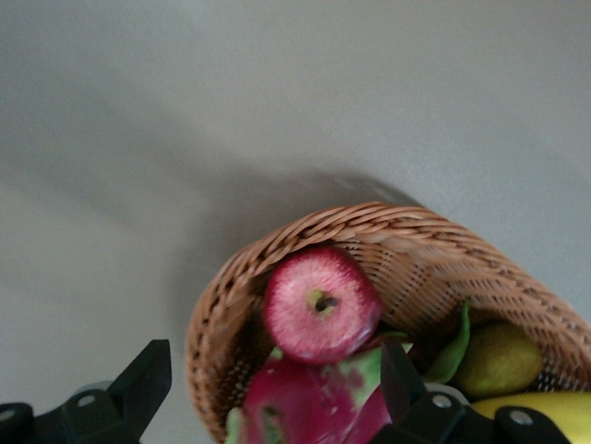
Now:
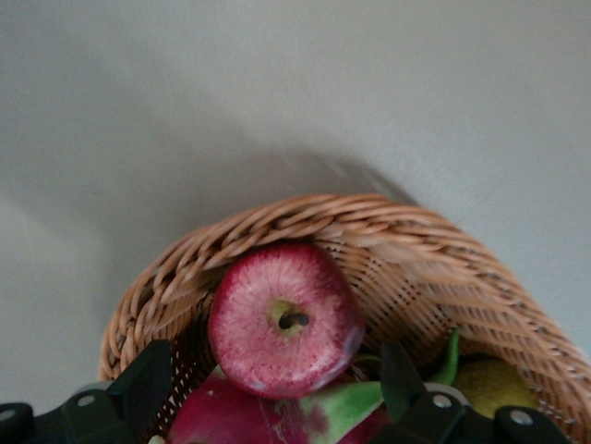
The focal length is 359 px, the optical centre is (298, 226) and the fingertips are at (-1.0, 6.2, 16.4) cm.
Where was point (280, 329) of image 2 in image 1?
[317, 311]
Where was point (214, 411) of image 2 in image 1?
[275, 383]
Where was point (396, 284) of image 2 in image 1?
[408, 270]
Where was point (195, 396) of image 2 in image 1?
[259, 375]
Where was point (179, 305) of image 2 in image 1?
[237, 307]
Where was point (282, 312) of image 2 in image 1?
[316, 298]
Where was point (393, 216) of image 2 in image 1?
[391, 216]
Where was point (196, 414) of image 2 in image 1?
[262, 387]
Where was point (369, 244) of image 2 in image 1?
[379, 240]
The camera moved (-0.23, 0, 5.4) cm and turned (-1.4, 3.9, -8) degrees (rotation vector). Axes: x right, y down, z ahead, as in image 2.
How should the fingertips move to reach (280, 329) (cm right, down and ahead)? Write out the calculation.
Match in image 1: (317, 311)
Lens distortion: small
With the camera's turn undone = (317, 311) rotated by (1.4, -3.9, 8) degrees = (281, 302)
Shift in y = 302 - 329 = -27 px
Pixels from centre = 302 - 226 = 76 px
Depth = (focal length * move down - pixels from centre * move ahead) / shift = (359 * 0 - 76 * 5.4) / (-27) = (0 - 410.4) / (-27) = -410.4 / (-27) = 15.2 cm
Right of the camera = (x - centre x) * depth / focal length = (280 - 298) * 15.2 / 359 = -0.8 cm
Down from the camera = (y - centre y) * depth / focal length = (329 - 226) * 15.2 / 359 = 4.4 cm
Offset = (right, down, depth) - fingertips = (-0.8, 4.4, 15.2) - (-1.0, 6.2, 16.4) = (0.2, -1.8, -1.2) cm
Would the fingertips close on that exact spot? no
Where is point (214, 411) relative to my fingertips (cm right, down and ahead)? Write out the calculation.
Match in image 1: (275, 383)
Lens distortion: small
With the camera's turn undone = (275, 383) rotated by (1.4, -3.9, 8) degrees = (230, 368)
Shift in y = 368 - 411 = -43 px
Pixels from centre = 368 - 226 = 142 px
Depth = (focal length * move down - pixels from centre * move ahead) / shift = (359 * 0 - 142 * 5.4) / (-43) = (0 - 766.8) / (-43) = -766.8 / (-43) = 17.8 cm
Right of the camera = (x - centre x) * depth / focal length = (214 - 298) * 17.8 / 359 = -4.2 cm
Down from the camera = (y - centre y) * depth / focal length = (411 - 226) * 17.8 / 359 = 9.2 cm
Offset = (right, down, depth) - fingertips = (-4.2, 9.2, 17.8) - (-1.0, 6.2, 16.4) = (-3.2, 3.0, 1.4) cm
Would the fingertips close on that exact spot? no
